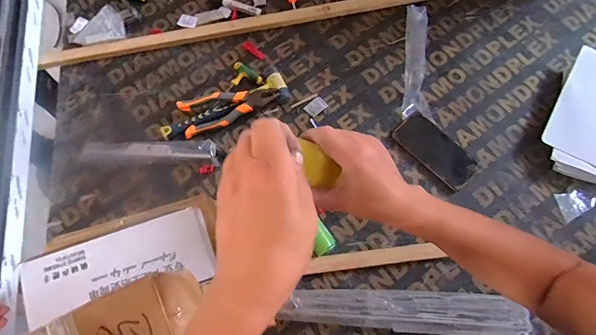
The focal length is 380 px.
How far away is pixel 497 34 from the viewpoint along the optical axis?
0.807 m

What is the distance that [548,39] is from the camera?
79.5 cm

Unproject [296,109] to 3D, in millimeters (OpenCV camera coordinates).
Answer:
(-3, -116, 766)

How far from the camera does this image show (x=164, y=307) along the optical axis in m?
0.325

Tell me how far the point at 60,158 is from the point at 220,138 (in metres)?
0.318

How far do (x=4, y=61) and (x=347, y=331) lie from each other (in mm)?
818

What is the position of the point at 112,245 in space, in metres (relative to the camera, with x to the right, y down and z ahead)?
(-0.225, 0.094, 0.462)

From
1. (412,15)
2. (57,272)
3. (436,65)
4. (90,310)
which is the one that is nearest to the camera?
(90,310)

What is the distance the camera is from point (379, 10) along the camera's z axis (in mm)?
840

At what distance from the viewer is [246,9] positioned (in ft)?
2.727

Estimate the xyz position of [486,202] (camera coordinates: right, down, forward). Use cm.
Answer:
(34.3, 6.5, 69.3)

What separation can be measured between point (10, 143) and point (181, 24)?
0.410 metres

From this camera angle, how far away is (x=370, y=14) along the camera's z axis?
836 millimetres

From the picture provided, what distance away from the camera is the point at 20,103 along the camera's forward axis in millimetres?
733

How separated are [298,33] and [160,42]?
0.984 feet

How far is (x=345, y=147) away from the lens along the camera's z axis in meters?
0.373

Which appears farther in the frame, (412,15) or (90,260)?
(412,15)

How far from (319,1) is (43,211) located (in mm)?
707

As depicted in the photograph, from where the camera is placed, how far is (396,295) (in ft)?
2.072

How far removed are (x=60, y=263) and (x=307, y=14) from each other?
0.645 meters

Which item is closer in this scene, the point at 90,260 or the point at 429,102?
the point at 90,260

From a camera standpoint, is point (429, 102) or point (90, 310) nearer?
point (90, 310)

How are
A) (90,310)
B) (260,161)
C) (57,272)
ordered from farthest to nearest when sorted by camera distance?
(57,272) → (90,310) → (260,161)
